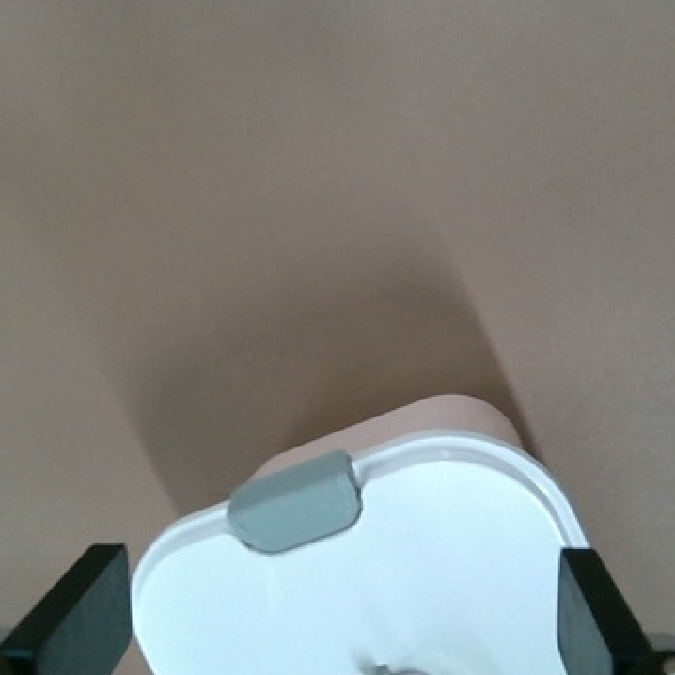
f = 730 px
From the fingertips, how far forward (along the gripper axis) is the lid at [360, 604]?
0.182 m
